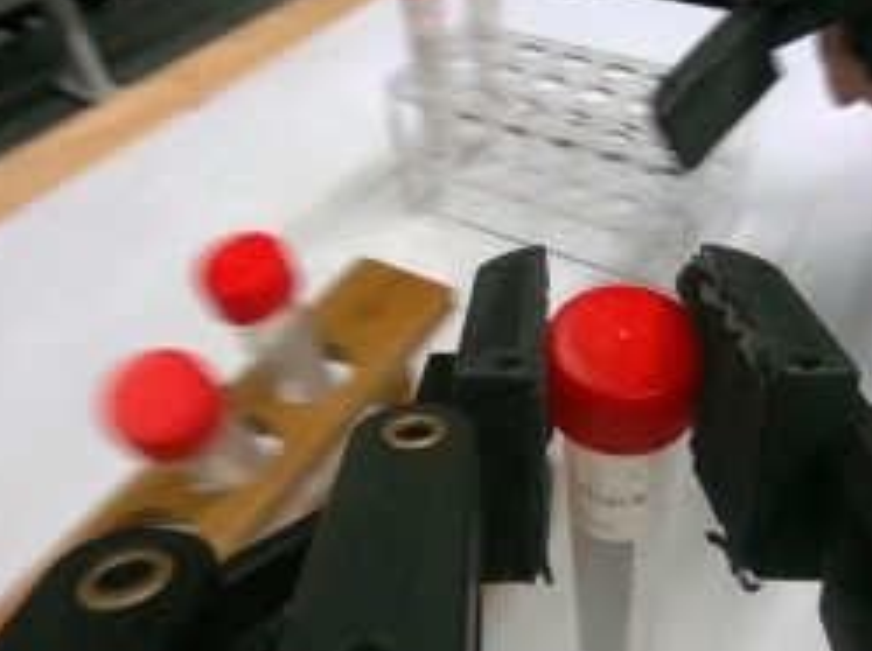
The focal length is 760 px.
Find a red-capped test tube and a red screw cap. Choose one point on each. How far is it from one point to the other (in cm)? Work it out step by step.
Red-capped test tube: pixel (253, 281), depth ≈ 16.6 cm
Red screw cap: pixel (625, 344), depth ≈ 8.6 cm
Difference across the image ≈ 7.4 cm
Depth difference = 16.6 − 8.6 = 8.0 cm
Straight-line distance = √(difference across the image² + depth difference²) = √(7.4² + 8.0²) = 10.9 cm
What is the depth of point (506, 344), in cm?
7.9
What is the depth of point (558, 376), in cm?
8.5
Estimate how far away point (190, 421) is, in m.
0.145
